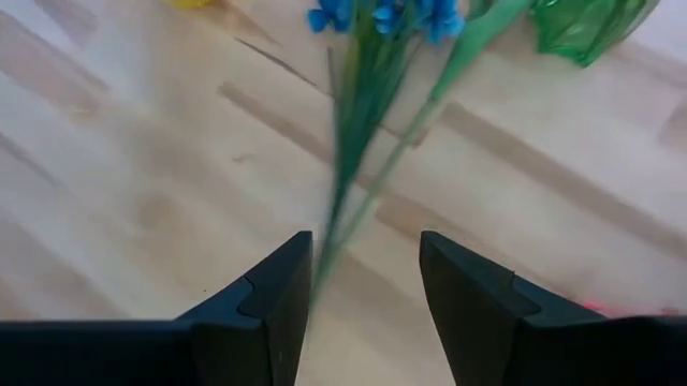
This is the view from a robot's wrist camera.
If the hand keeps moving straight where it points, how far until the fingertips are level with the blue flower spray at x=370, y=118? About 15.0 cm
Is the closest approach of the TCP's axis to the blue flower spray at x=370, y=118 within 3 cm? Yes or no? Yes
